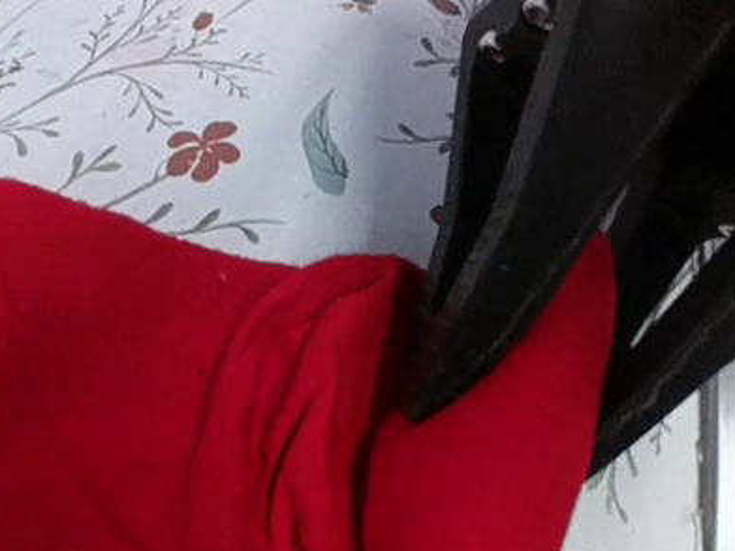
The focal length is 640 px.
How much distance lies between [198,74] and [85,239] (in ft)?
0.198

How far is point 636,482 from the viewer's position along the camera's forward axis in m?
0.113

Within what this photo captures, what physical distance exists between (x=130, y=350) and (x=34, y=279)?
2.4 cm

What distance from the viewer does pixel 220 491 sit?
3.73 inches

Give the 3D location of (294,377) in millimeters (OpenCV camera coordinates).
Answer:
(-12, 16, 103)

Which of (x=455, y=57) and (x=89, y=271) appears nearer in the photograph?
(x=89, y=271)

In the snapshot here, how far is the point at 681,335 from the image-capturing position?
0.084 metres

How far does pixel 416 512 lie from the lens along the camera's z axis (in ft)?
0.256

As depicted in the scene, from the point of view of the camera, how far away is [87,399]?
10.1 cm

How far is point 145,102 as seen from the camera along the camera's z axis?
148 mm

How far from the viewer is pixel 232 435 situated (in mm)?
100

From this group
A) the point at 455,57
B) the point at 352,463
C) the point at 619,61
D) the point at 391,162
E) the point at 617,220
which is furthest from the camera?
the point at 455,57

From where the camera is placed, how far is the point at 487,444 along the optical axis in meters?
0.080

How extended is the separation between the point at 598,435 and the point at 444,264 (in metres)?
0.036

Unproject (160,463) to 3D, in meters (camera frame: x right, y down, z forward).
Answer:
(-0.034, 0.030, 0.097)

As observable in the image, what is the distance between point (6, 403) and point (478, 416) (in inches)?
3.10

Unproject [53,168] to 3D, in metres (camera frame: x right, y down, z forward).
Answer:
(-0.073, -0.025, 0.136)

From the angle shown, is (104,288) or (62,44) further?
(62,44)

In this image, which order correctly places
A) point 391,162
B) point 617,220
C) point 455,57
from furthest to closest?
point 455,57 → point 391,162 → point 617,220

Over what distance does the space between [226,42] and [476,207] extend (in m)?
0.094

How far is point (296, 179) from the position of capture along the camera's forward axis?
140mm

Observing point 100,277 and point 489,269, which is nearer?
point 489,269

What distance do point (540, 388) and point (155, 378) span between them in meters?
0.064
